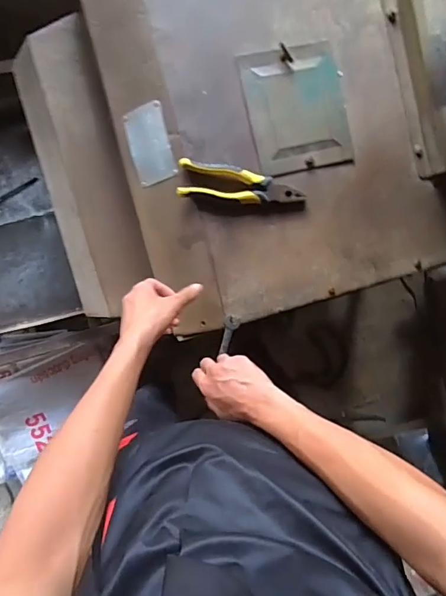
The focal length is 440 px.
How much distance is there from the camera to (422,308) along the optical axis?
1542 mm

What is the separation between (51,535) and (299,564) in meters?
0.182

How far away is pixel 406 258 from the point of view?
28.74 inches

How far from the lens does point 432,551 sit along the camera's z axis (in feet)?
1.114

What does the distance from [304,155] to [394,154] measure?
151 mm

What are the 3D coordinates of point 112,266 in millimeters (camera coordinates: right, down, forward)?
(-194, -56, 772)

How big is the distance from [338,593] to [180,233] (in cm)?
50.8

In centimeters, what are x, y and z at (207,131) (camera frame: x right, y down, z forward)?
(-2.4, -25.1, 66.2)

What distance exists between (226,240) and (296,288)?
134 mm

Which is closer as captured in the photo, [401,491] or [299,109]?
[401,491]

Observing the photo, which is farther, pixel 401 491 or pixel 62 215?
pixel 62 215

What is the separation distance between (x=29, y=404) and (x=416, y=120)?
1.077 meters

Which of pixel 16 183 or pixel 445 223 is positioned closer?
pixel 445 223

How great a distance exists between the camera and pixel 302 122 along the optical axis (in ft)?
2.259

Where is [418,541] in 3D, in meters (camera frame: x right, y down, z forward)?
(0.156, 0.194, 0.351)

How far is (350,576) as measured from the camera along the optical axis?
0.335 meters

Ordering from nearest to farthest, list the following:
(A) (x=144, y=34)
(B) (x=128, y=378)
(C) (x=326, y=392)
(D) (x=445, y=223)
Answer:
(B) (x=128, y=378) → (A) (x=144, y=34) → (D) (x=445, y=223) → (C) (x=326, y=392)

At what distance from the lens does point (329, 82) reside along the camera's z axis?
690 mm

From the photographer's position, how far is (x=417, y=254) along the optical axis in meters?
0.733

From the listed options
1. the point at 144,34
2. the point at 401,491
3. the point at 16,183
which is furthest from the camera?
the point at 16,183

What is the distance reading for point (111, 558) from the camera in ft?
1.177

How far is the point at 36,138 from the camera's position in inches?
31.30

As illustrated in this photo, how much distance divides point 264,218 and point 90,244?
311 mm
